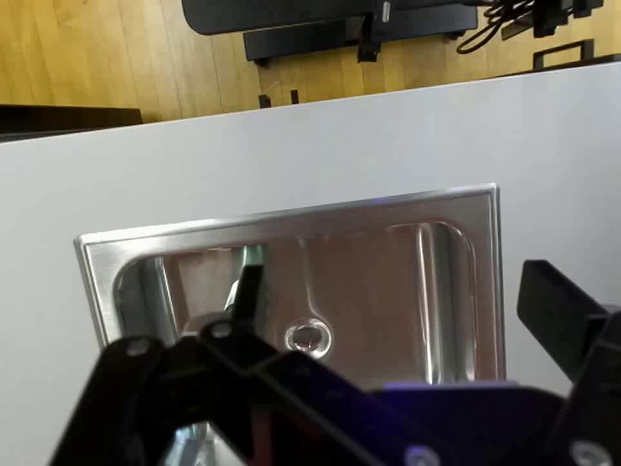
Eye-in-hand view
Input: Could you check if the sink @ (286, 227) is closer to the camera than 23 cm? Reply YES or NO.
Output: NO
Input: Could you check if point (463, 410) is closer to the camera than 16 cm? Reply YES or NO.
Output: YES
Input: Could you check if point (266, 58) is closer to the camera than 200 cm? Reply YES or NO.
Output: YES
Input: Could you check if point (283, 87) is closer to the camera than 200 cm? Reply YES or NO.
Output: YES
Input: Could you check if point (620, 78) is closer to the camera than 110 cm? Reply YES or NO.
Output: YES
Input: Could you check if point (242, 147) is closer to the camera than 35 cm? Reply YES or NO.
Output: NO
